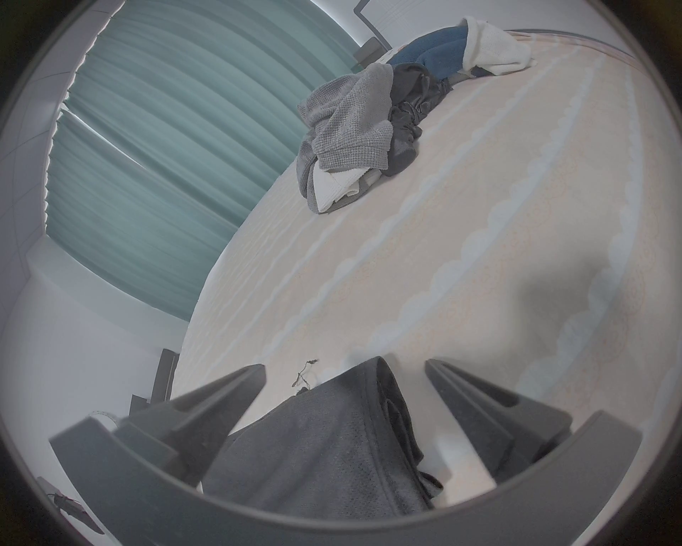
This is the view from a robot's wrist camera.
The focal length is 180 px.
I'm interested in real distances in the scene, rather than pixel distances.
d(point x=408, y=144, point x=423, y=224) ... 4 inches
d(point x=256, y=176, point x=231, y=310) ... 49 inches
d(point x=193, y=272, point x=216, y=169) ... 43 inches
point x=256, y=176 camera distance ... 48 inches
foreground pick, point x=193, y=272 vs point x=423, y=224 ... point x=423, y=224
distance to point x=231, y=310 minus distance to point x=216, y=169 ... -28 inches
